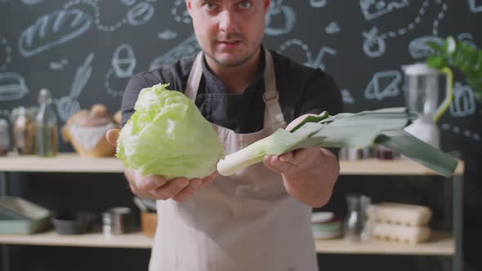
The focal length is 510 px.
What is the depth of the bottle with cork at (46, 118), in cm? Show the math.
Edge pixels: (45, 88), (46, 157)
Actual size: about 39.4 cm
Apparent size = sqrt((46 - 45)^2 + (157 - 88)^2) = 69 px
Depth = focal length * actual size / apparent size = 510 * 39.4 / 69 = 291.2 cm
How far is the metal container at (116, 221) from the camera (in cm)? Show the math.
Edge pixels: (116, 207), (116, 235)
Actual size: about 16.2 cm
Apparent size = 235 - 207 = 28 px
Depth = focal length * actual size / apparent size = 510 * 16.2 / 28 = 295.1 cm
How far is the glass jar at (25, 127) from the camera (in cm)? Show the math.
Edge pixels: (23, 106), (24, 154)
Actual size: about 28.3 cm
Apparent size = sqrt((24 - 23)^2 + (154 - 106)^2) = 48 px
Depth = focal length * actual size / apparent size = 510 * 28.3 / 48 = 300.7 cm
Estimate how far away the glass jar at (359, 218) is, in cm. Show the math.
Edge pixels: (359, 195), (357, 241)
Actual size: about 24.5 cm
Apparent size = sqrt((359 - 357)^2 + (241 - 195)^2) = 46 px
Depth = focal length * actual size / apparent size = 510 * 24.5 / 46 = 271.6 cm
